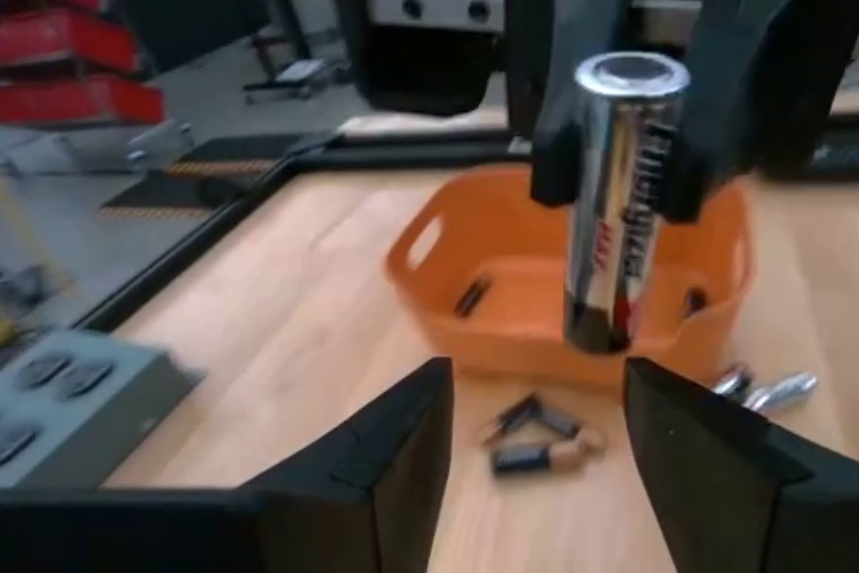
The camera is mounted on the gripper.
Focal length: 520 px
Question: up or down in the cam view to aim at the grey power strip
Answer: down

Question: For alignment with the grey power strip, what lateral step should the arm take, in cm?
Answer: left: 26.8 cm

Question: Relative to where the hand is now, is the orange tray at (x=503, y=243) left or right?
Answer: left

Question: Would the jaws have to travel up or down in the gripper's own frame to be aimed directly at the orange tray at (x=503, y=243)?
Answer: down

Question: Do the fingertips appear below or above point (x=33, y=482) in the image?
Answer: above

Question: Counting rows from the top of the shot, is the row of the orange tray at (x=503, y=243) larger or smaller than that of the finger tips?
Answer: smaller

